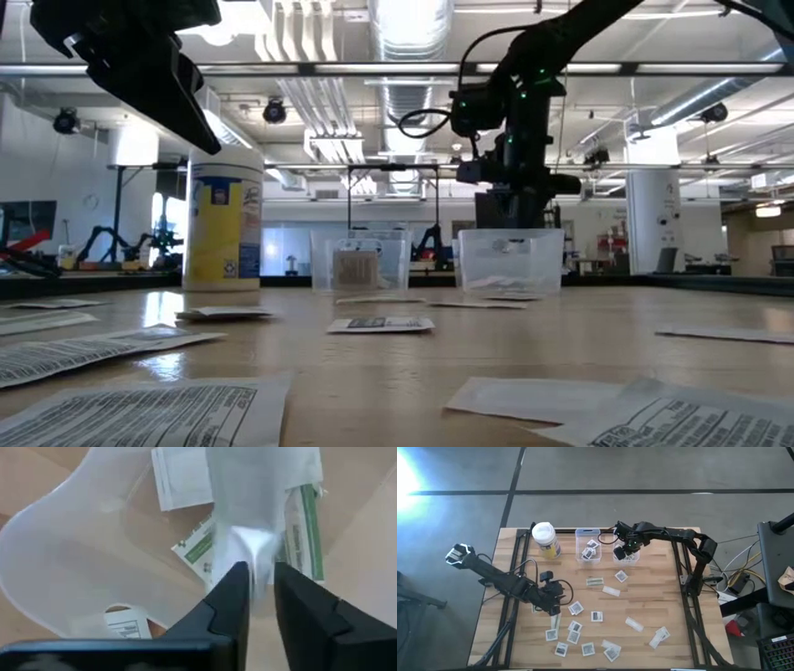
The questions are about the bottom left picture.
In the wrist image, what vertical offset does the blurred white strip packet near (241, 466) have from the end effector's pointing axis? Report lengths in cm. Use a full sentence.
For the arm to point straight at the blurred white strip packet near (241, 466), its up/down shift in the gripper's own frame is 3.3 centimetres up.
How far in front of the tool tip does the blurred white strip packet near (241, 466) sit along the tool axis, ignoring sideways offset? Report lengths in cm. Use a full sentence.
The gripper's remaining advance to be level with the blurred white strip packet near (241, 466) is 4.8 centimetres.
